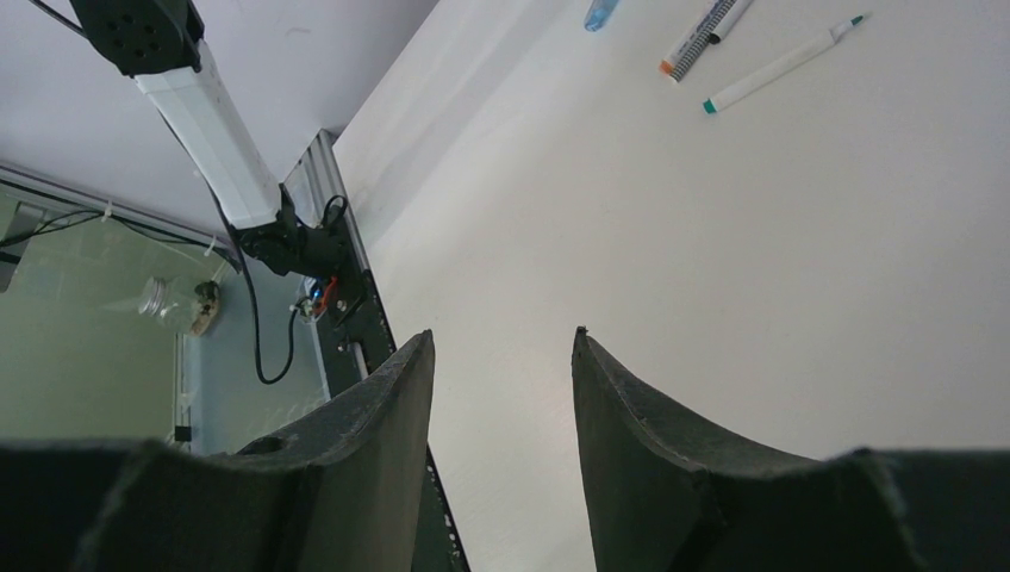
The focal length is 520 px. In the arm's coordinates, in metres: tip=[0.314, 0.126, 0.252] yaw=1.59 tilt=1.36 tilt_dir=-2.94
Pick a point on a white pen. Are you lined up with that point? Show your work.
White pen: pixel (825, 41)
Going straight down, the gripper lands at: (749, 430)
Offset right in the picture ≈ 0.100 m
Offset up in the picture ≈ 0.254 m
Picture right, in the arm's axes = (cos(yaw), sin(yaw)) = (cos(1.59), sin(1.59)) = (-0.019, 1.000)
Picture up, in the arm's axes = (-sin(yaw), cos(yaw)) = (-1.000, -0.019)
Move = offset right × picture right + offset up × picture up = 0.100 × (-0.019, 1.000) + 0.254 × (-1.000, -0.019) = (-0.256, 0.095) m
Target = tip + move = (0.314, 0.126) + (-0.256, 0.095) = (0.058, 0.221) m
Length of the move = √((-0.256)² + 0.095²) = 0.273 m
Lined up (within 0.02 m)? 0.273 ≥ 0.02, so no
